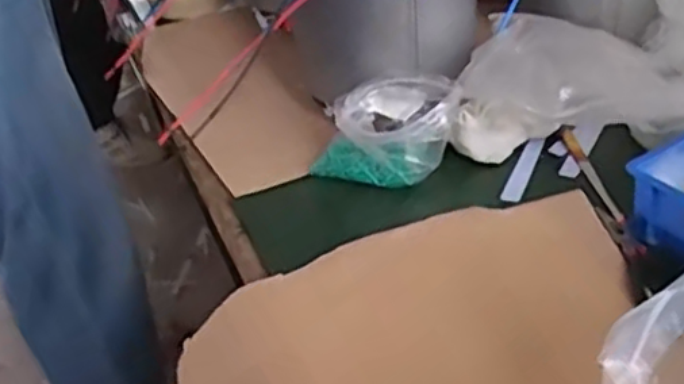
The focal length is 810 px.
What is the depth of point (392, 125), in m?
0.598
